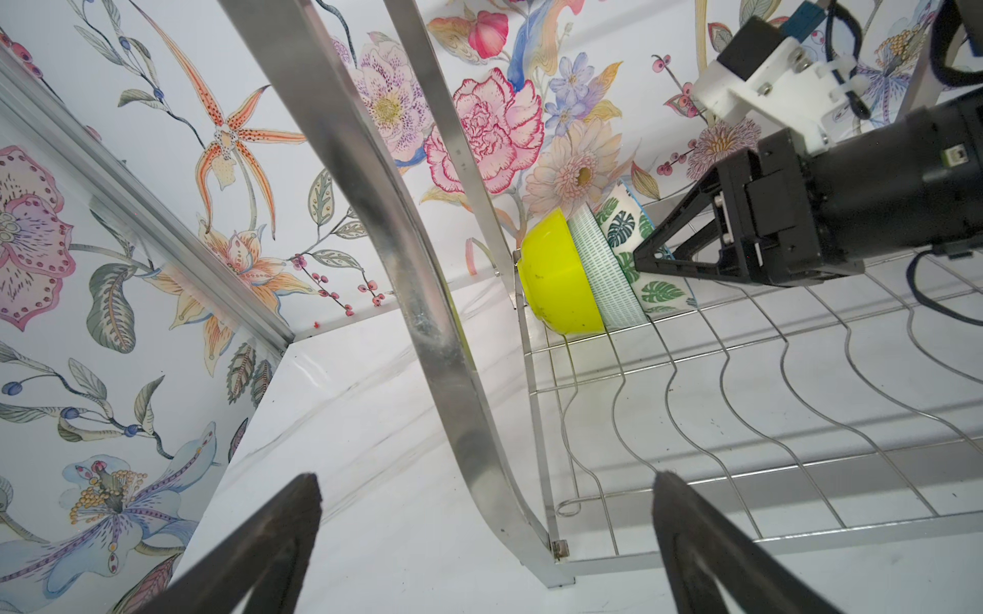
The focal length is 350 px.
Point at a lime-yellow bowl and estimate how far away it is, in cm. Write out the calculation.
Location: (551, 269)
Edge pixels: (524, 290), (584, 269)
Size in the image = sqrt((584 - 524)^2 + (290 - 269)^2) = 64 px
Real size ≈ 5.0 cm
Distance = focal length * real size / size in the image = 350 * 5.0 / 64 = 27.3 cm
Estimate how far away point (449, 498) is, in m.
0.30
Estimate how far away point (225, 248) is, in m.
0.52
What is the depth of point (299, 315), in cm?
59.7
